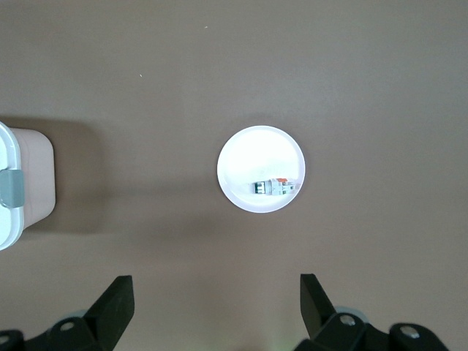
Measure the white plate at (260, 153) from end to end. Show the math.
Physical span ~ 18.5 cm
Edges: (217, 169), (304, 169)
Apparent span = 304 - 217 = 87 px
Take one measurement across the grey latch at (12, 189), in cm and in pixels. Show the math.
Physical span ~ 6.4 cm
Edges: (12, 170), (12, 208)
Apparent span = 208 - 170 = 38 px
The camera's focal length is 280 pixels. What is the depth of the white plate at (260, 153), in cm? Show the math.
Depth = focal length * physical span / apparent span = 280 * 18.5 / 87 = 59.5 cm
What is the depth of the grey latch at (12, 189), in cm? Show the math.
Depth = focal length * physical span / apparent span = 280 * 6.4 / 38 = 47.2 cm
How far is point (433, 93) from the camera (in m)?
0.582
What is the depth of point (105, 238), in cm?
64.4
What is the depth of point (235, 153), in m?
0.605
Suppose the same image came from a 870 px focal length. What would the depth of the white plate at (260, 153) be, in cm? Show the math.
Depth = focal length * physical span / apparent span = 870 * 18.5 / 87 = 185.0 cm
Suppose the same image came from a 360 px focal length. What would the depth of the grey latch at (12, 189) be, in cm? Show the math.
Depth = focal length * physical span / apparent span = 360 * 6.4 / 38 = 60.6 cm
